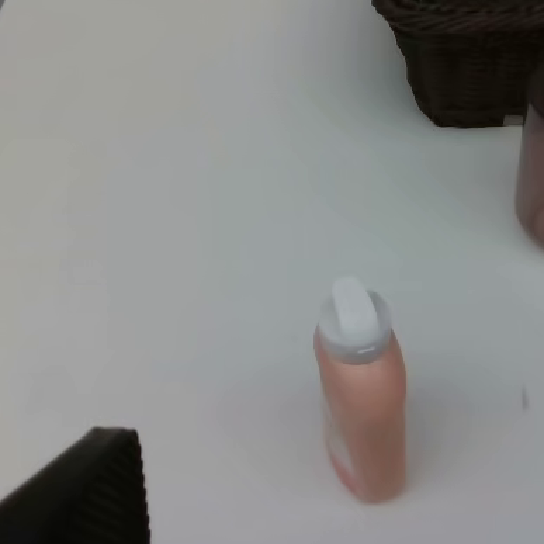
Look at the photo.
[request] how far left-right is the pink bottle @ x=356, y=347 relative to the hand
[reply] left 1.3 cm
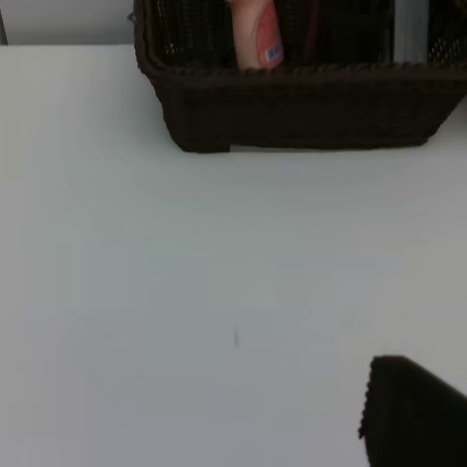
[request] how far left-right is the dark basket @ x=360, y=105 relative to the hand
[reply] right 16.6 cm
